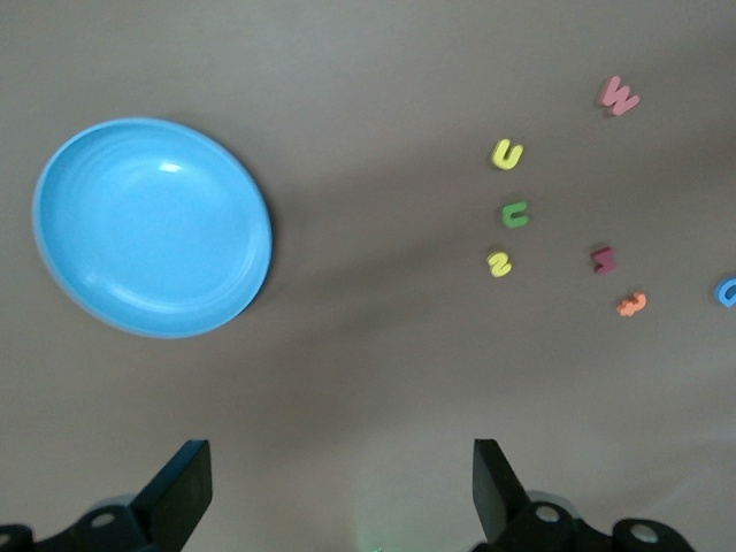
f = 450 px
(1) depth from camera for point (352, 70)
A) 73.8 cm B) 38.0 cm
Solution: B) 38.0 cm
(2) What's the depth to the blue plate at (152, 227)?
A) 173.3 cm B) 84.1 cm C) 40.8 cm
Solution: C) 40.8 cm
(3) Point (649, 274) or point (628, 61): which one is nearer the camera?
A) point (628, 61) B) point (649, 274)
Solution: A) point (628, 61)
(4) How far away from the viewer does point (717, 512) sit?
A) 63.1 cm B) 132.9 cm C) 280.2 cm
Solution: A) 63.1 cm
(5) Tell me how far into the scene point (79, 113) sits, measured from the camera.
A) 22.5 cm B) 37.3 cm C) 13.6 cm
Solution: B) 37.3 cm
(6) what is distance of point (466, 181) to the camera
A) 42.5 cm B) 91.6 cm
Solution: A) 42.5 cm
(7) Is point (282, 290) more than 60 cm from where the picture was taken?
A) No B) Yes
Solution: A) No
